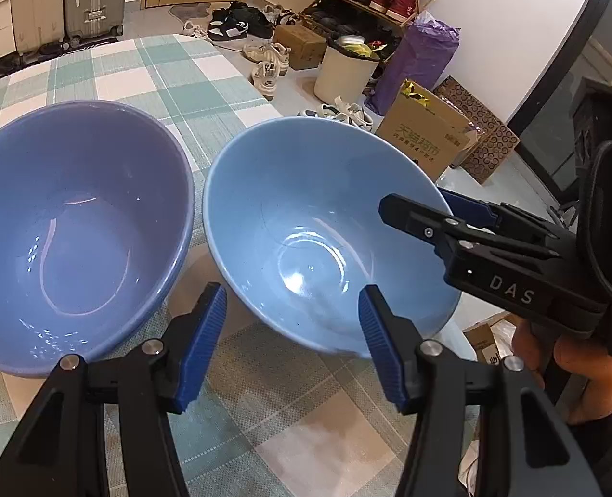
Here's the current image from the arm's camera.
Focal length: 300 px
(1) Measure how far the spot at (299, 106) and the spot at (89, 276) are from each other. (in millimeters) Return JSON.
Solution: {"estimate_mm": 1344}
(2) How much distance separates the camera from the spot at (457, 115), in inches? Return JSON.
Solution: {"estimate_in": 49.3}
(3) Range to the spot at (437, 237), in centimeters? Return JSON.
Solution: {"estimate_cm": 15.3}
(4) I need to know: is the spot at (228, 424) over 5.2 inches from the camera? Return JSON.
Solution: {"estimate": true}
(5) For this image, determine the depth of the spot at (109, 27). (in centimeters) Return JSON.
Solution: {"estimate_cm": 109.7}
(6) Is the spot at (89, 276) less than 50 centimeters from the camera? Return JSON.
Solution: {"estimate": true}
